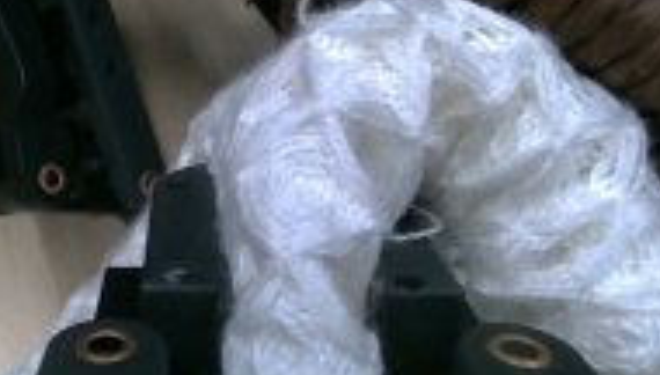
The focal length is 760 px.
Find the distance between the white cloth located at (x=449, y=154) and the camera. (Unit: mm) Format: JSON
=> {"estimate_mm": 91}
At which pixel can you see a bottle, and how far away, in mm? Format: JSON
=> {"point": null, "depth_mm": null}
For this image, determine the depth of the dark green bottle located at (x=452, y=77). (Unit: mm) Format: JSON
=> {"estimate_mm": null}
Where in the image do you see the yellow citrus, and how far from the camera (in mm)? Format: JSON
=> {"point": null, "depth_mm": null}
